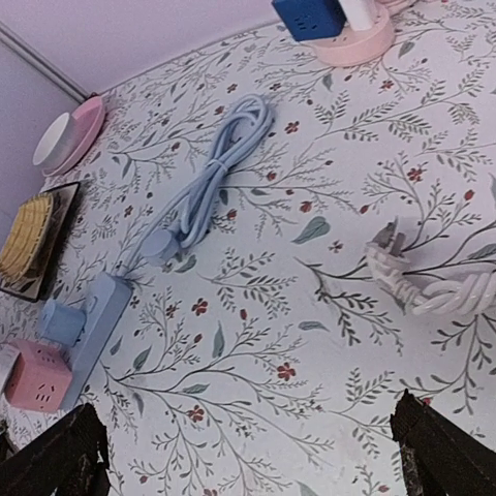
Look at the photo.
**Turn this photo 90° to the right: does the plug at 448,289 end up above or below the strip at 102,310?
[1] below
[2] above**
1

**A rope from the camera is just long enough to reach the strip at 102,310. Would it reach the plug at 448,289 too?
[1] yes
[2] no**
1

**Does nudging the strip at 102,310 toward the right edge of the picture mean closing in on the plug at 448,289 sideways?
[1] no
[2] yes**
2

